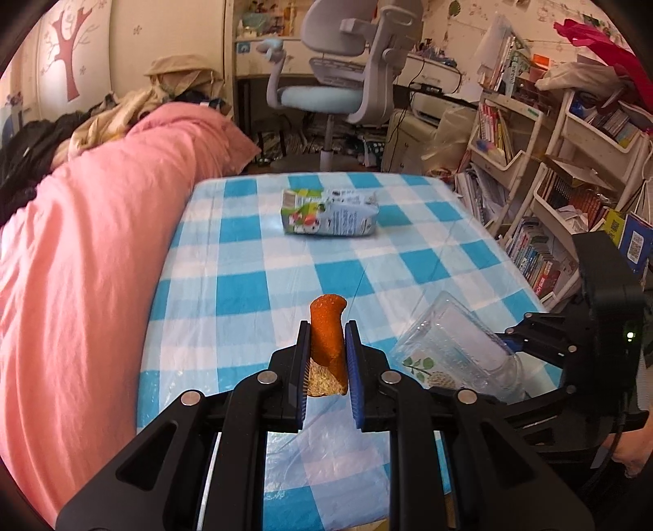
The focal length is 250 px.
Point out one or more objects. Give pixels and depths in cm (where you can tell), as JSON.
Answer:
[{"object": "pink duvet", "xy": [90, 253]}, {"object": "crumpled milk carton", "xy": [329, 213], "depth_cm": 30.9}, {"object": "blue-and-white checked tablecloth", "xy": [253, 294], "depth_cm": 25.3}, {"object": "grey desk chair", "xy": [347, 74], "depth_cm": 59.1}]

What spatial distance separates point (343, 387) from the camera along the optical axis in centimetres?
10.4

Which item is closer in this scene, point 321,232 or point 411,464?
point 411,464

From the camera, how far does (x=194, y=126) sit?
51.0cm

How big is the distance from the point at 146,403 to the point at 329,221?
28.7 cm

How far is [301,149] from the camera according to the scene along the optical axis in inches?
56.73

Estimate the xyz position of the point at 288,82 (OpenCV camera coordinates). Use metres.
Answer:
(-0.172, -0.872, 0.955)

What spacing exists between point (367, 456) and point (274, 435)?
0.07 metres

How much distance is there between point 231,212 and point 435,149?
3.129 ft

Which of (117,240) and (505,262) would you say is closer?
(117,240)

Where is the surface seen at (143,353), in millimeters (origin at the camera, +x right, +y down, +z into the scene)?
(-174, 83, 184)

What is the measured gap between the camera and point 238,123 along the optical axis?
1.13 meters

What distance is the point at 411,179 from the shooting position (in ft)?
1.54

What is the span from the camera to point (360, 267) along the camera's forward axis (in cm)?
29.6

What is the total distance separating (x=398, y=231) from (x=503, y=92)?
0.89m

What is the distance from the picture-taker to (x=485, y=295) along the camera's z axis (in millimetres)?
276

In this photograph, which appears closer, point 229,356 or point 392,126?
point 229,356

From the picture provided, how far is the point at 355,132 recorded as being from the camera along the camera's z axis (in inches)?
58.02
